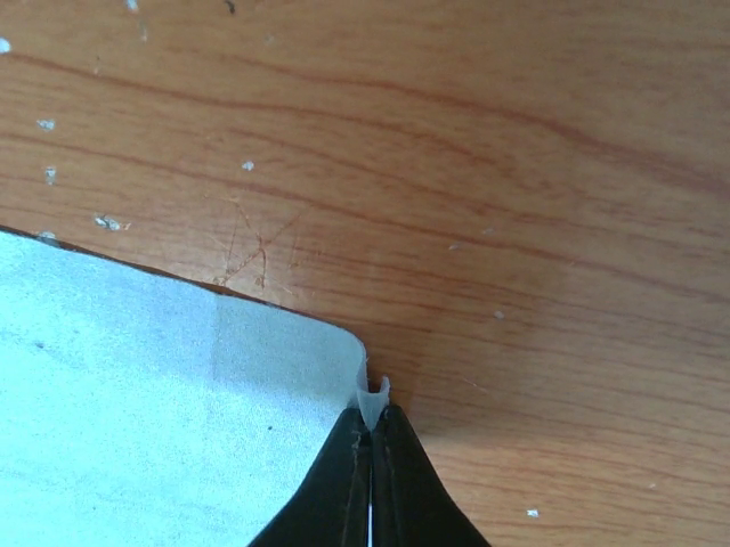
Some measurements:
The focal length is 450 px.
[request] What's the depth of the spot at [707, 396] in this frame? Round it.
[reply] 9 centimetres
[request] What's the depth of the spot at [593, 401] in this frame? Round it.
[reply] 9 centimetres
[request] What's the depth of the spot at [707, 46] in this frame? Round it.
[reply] 6 centimetres
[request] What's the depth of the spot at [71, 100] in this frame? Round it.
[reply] 7 centimetres
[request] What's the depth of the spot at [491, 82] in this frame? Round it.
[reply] 7 centimetres
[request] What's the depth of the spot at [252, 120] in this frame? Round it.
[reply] 7 centimetres
